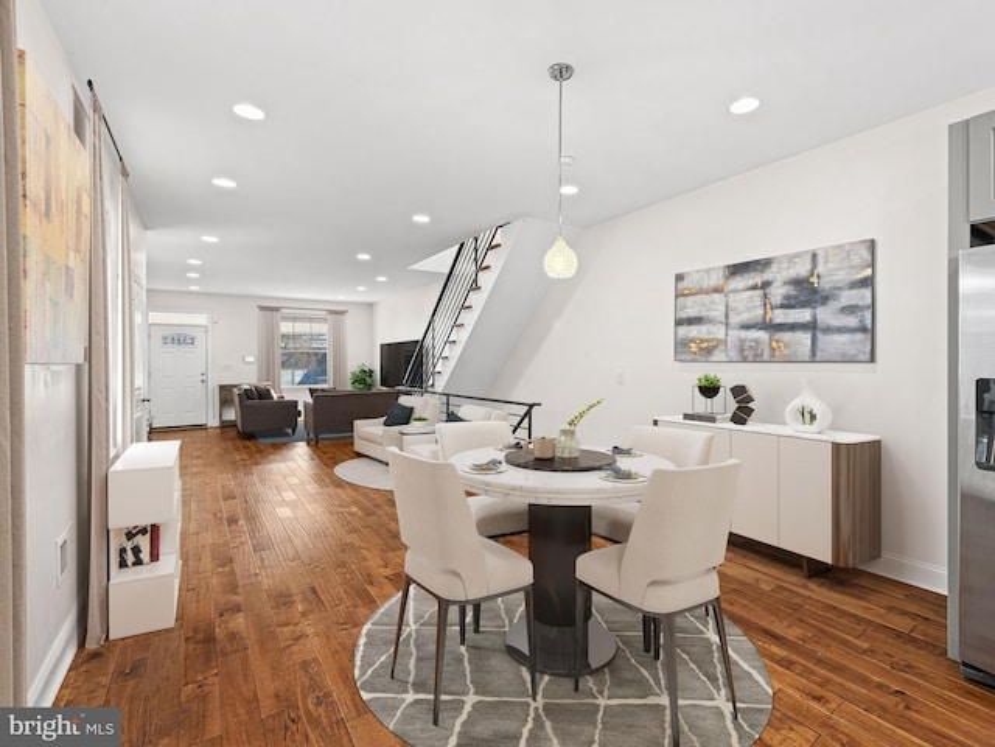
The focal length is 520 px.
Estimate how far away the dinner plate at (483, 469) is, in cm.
213.9
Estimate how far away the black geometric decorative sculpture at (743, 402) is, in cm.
363.1
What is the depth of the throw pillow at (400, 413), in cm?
656.2
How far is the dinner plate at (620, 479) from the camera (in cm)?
201.3
